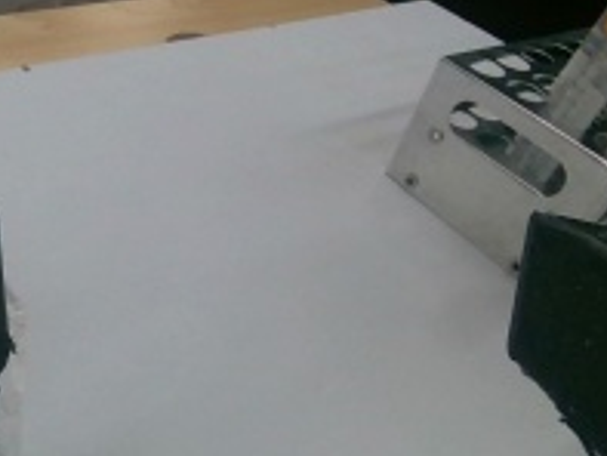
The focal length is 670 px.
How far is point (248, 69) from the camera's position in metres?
0.437

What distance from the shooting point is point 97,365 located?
0.768ft

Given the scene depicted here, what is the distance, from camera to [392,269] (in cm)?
32.9

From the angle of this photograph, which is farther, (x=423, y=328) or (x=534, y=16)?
(x=534, y=16)

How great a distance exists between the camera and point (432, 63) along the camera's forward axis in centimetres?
52.7

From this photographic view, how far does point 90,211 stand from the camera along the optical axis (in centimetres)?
29.4

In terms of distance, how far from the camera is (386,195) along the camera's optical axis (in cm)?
37.5

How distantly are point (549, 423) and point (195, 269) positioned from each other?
156mm

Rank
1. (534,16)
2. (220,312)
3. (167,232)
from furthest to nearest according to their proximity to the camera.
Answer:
(534,16)
(167,232)
(220,312)

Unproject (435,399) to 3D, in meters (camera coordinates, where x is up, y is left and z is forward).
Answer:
(-0.068, -0.051, 0.275)

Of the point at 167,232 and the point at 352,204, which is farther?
the point at 352,204

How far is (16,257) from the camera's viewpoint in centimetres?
25.9

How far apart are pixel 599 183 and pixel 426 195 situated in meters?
0.087

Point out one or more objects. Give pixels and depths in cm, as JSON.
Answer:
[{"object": "metal rack", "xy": [497, 155], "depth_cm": 34.5}]

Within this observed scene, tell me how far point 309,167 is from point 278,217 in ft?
0.168

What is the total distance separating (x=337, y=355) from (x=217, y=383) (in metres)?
0.054

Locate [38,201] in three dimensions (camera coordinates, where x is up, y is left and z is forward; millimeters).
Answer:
(12, 119, 288)

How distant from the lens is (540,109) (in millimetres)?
331
